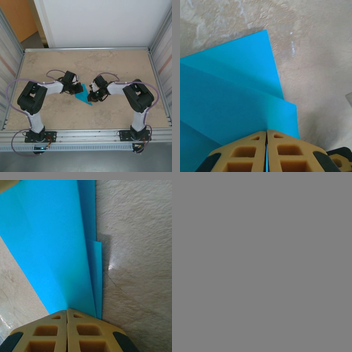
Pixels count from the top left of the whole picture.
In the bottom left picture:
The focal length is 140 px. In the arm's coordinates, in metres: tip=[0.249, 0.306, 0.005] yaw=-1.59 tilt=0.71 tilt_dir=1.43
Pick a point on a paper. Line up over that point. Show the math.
Paper: pixel (50, 244)
Where the gripper would land: (69, 315)
Offset right in the picture ~ -0.011 m
Offset up in the picture ~ 0.048 m
Picture right, in the arm's axes = (cos(yaw), sin(yaw)) = (cos(-1.59), sin(-1.59)) = (-0.019, -1.000)
Picture up, in the arm's axes = (-sin(yaw), cos(yaw)) = (1.000, -0.019)
Move = offset right * picture right + offset up * picture up = -0.011 * (-0.019, -1.000) + 0.048 * (1.000, -0.019) = (0.048, 0.010) m
Goal = tip + move = (0.249, 0.306) + (0.048, 0.010) = (0.297, 0.316) m
Length of the move = sqrt(0.048**2 + 0.010**2) = 0.049 m
Lined up before moving (within 0.02 m)? 0.049 >= 0.02, so no
